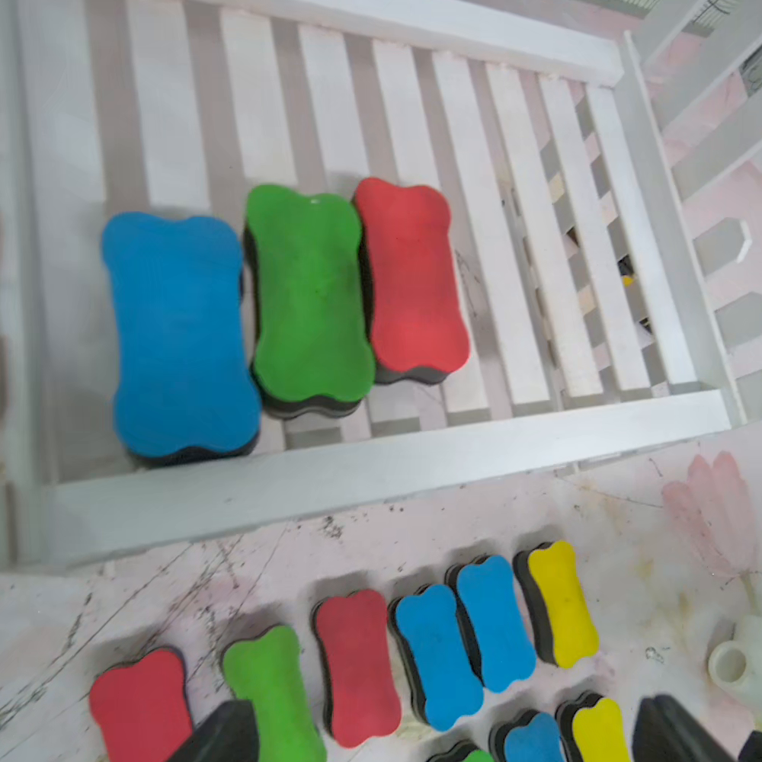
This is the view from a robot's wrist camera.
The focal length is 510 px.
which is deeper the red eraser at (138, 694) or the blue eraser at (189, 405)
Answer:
red eraser
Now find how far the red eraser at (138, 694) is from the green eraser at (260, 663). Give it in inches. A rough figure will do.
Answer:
2
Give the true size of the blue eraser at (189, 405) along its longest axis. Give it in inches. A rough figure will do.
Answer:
3
